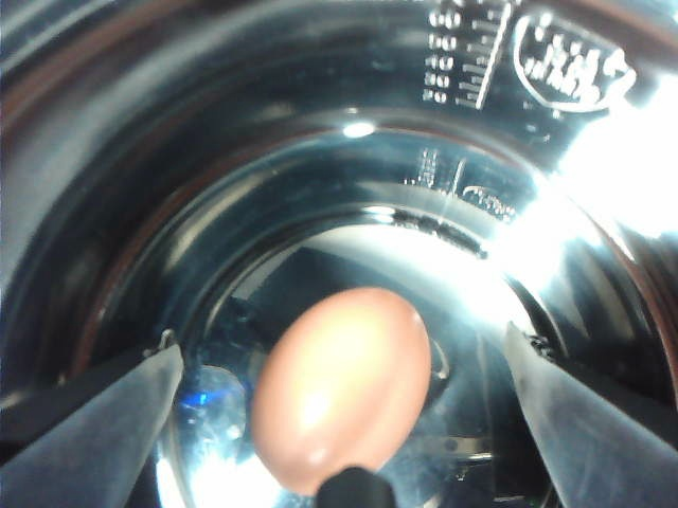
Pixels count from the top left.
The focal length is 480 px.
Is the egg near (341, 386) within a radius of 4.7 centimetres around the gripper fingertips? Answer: Yep.
